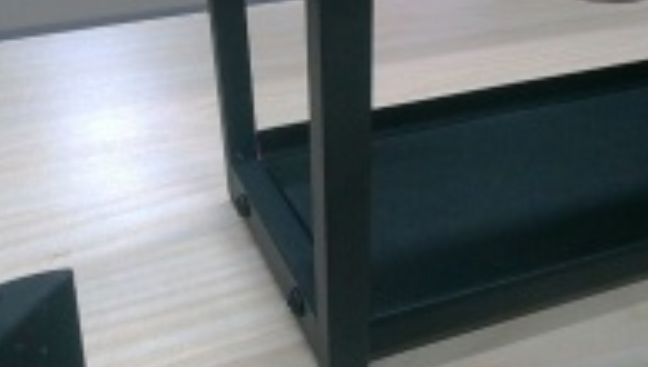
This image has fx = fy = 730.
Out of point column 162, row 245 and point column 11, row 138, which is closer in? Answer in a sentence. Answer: Point column 162, row 245 sits closer.
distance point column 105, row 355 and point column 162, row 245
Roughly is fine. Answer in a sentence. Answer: That's roughly 42 millimeters.
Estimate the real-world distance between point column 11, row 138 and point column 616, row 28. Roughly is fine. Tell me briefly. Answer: About 250 millimeters.
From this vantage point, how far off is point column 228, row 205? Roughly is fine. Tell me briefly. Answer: Roughly 200 millimeters from the viewpoint.
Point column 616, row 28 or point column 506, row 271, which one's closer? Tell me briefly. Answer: Point column 506, row 271, by the look of it.
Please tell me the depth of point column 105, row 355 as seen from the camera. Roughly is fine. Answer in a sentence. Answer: That's 146 millimeters.
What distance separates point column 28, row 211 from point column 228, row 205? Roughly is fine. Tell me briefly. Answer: About 55 millimeters, straight-line.
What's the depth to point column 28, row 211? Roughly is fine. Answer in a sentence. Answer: It's about 203 millimeters away.
